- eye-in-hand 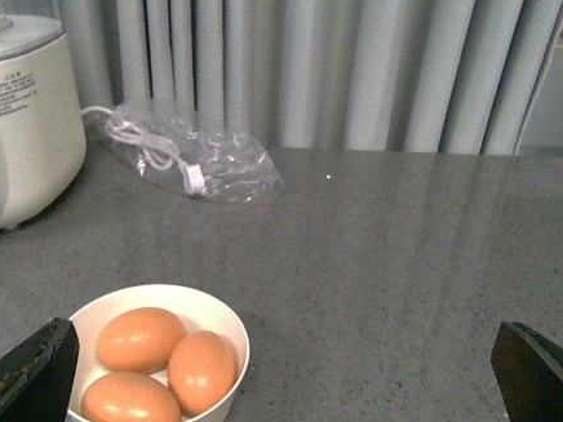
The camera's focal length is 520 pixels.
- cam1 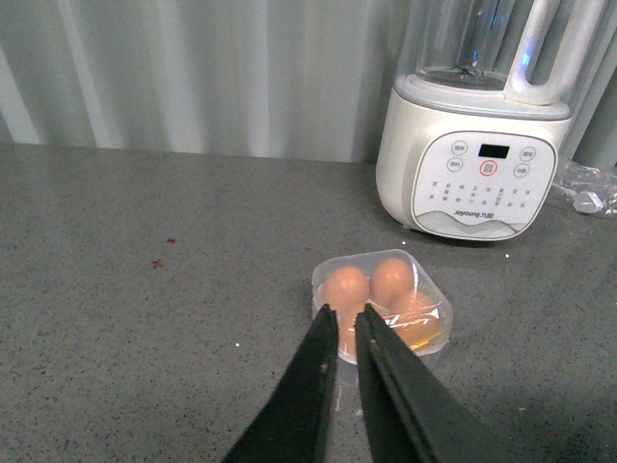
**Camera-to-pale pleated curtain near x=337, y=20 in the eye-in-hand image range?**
about 64.6 centimeters

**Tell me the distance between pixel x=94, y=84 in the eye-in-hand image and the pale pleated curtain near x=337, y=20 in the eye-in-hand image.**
about 31.5 centimeters

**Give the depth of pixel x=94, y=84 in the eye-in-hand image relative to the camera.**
about 63.9 centimeters

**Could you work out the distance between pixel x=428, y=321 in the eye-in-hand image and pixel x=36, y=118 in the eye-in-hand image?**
about 37.2 centimeters

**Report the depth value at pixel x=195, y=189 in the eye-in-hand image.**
about 54.7 centimeters

